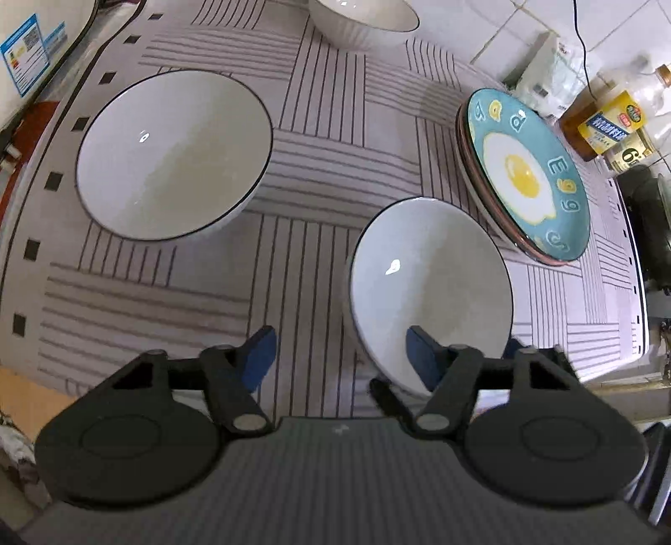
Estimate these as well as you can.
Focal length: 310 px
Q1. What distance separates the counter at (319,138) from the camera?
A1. about 24.3 centimetres

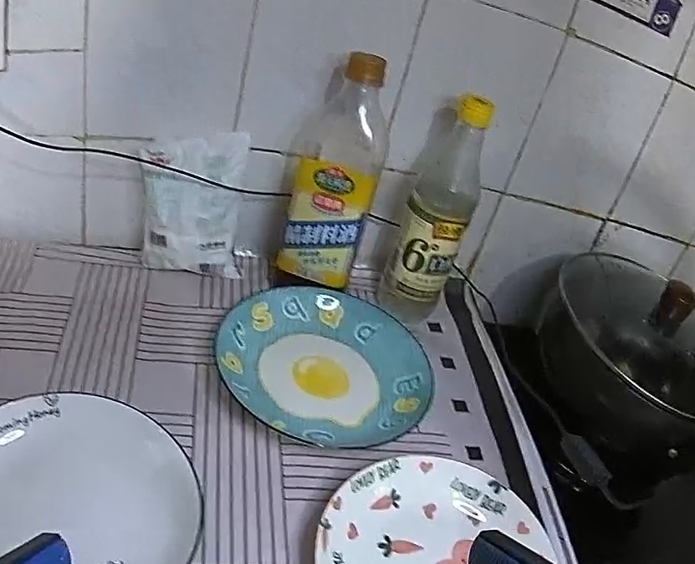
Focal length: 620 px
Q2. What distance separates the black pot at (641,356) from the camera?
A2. about 62.6 centimetres

